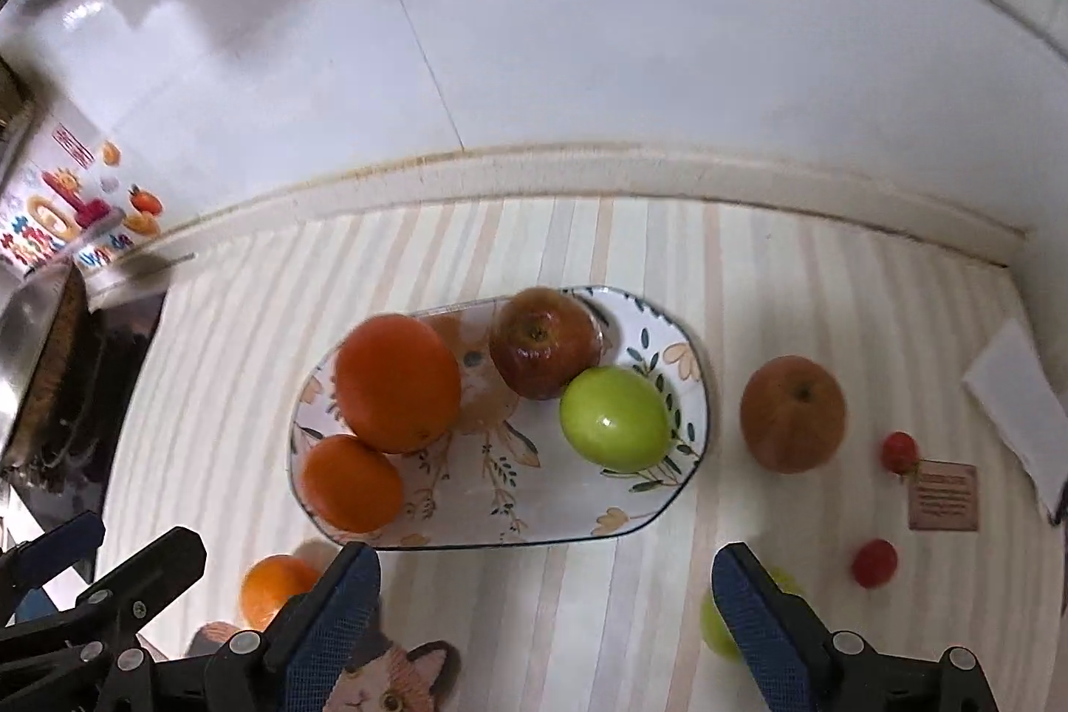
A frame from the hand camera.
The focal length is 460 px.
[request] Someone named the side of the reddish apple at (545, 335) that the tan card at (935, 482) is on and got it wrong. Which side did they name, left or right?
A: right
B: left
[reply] B
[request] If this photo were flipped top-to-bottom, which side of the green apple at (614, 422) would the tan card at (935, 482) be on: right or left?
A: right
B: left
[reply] A
